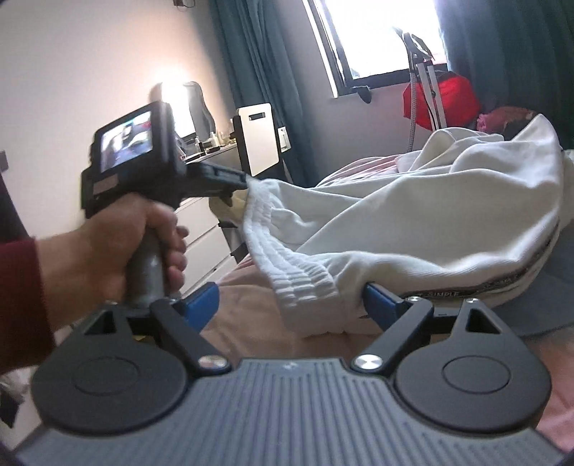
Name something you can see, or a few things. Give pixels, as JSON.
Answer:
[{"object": "bed", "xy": [251, 312]}]

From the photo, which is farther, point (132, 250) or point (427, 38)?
point (427, 38)

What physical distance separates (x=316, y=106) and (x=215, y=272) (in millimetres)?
1343

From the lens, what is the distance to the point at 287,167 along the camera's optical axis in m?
1.931

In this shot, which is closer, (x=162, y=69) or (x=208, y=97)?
(x=162, y=69)

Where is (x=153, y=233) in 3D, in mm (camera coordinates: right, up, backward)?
(-99, -4, -171)

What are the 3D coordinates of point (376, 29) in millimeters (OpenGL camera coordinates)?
(544, 1302, -1341)

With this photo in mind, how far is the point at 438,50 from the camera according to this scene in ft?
3.831

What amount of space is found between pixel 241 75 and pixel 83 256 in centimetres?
215.0

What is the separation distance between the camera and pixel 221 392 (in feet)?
0.160

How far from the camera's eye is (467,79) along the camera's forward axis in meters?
1.038

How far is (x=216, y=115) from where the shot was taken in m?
1.926

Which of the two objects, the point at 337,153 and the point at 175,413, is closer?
the point at 175,413

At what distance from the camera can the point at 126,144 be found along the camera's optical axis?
16.2 centimetres

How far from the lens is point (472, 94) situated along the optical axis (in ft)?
3.151

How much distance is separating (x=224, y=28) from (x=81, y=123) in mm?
1398

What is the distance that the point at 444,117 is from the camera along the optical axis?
0.991m

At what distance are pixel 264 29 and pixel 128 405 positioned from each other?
225.6 centimetres
